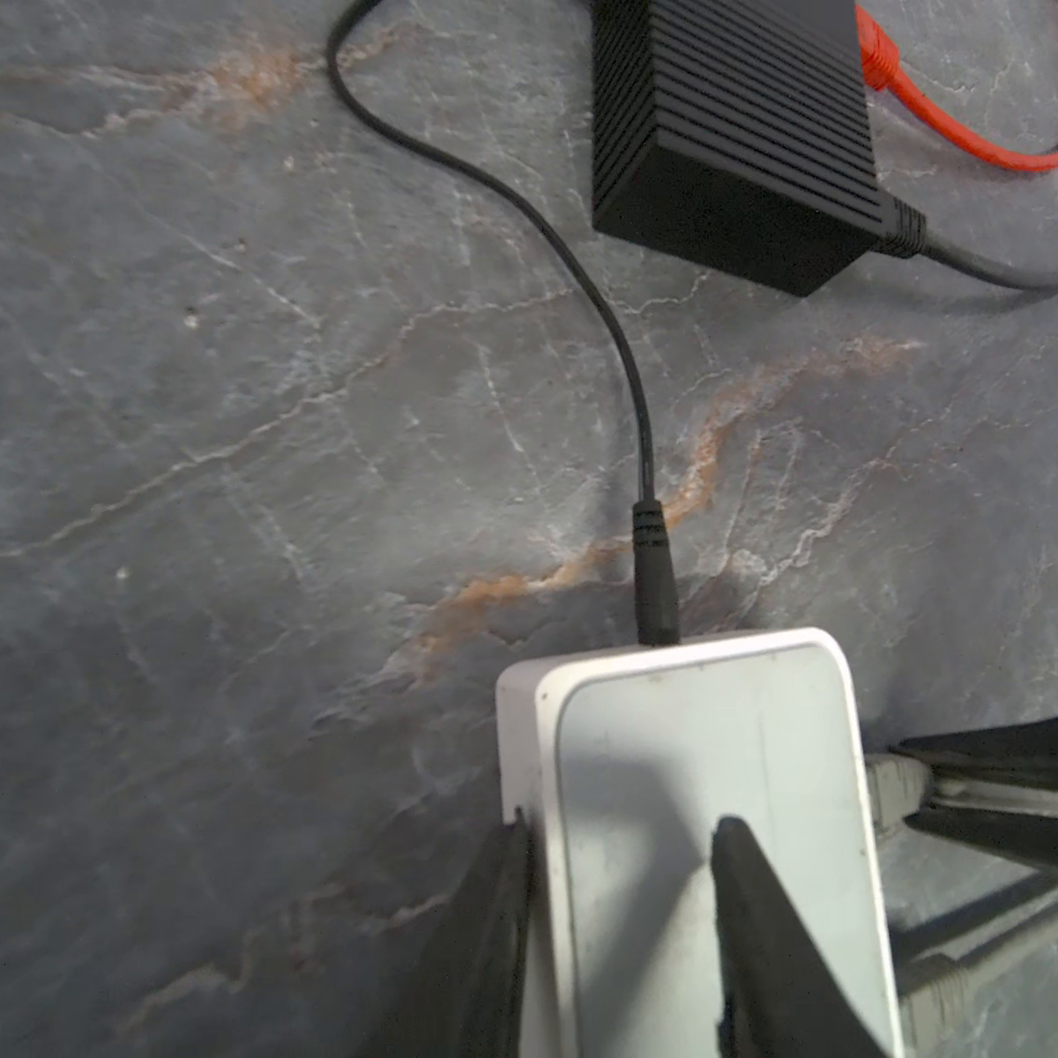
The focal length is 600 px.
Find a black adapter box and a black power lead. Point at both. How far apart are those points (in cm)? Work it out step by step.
Black adapter box: at (731, 108), depth ≈ 12.8 cm
Black power lead: at (654, 570), depth ≈ 12.0 cm
Difference across the image ≈ 9.4 cm
Depth difference = 12.8 - 12.0 = 0.8 cm
Straight-line distance = sqrt(difference across the image^2 + depth difference^2) = sqrt(9.4^2 + 0.8^2) = 9.4 cm
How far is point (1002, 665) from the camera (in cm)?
18.5
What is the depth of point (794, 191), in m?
0.13
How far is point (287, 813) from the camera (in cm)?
9.5
